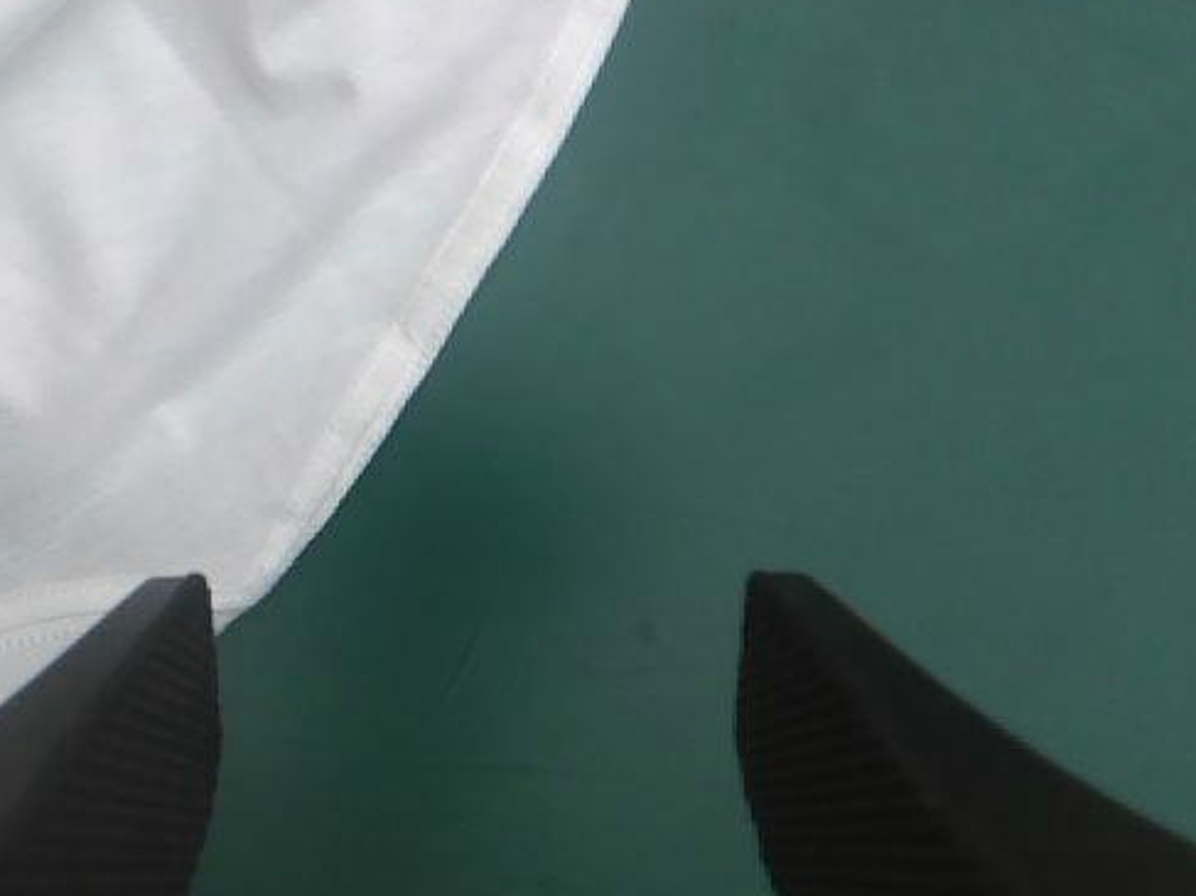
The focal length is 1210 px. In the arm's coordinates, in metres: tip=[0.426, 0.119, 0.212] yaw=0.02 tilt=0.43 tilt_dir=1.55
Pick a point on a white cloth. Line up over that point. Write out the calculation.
White cloth: pixel (111, 141)
Spot straight below the gripper: (449, 540)
Error right in the image: about -0.068 m
Error up in the image: about 0.077 m
Image right, in the arm's axes = (cos(yaw), sin(yaw)) = (cos(0.02), sin(0.02)) = (1.000, 0.020)
Image up, in the arm's axes = (-sin(yaw), cos(yaw)) = (-0.020, 1.000)
Move = error right * image right + error up * image up = -0.068 * (1.000, 0.020) + 0.077 * (-0.020, 1.000) = (-0.070, 0.076) m
Goal = tip + move = (0.426, 0.119) + (-0.070, 0.076) = (0.356, 0.195) m
Length of the move = sqrt((-0.070)^2 + 0.076^2) = 0.103 m
Already lined up (within 0.02 m)? 0.103 >= 0.02, so no
